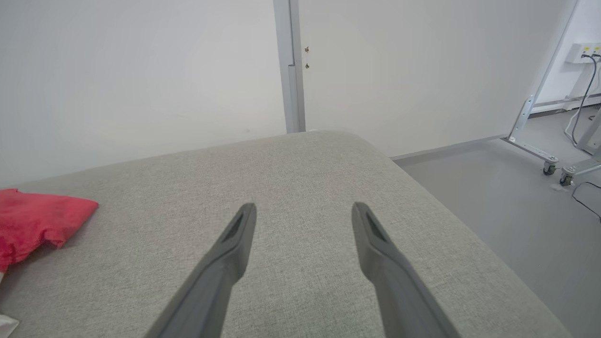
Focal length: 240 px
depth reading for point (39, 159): 49.2 centimeters
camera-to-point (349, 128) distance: 79.4 centimeters
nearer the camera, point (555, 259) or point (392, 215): Point (392, 215)
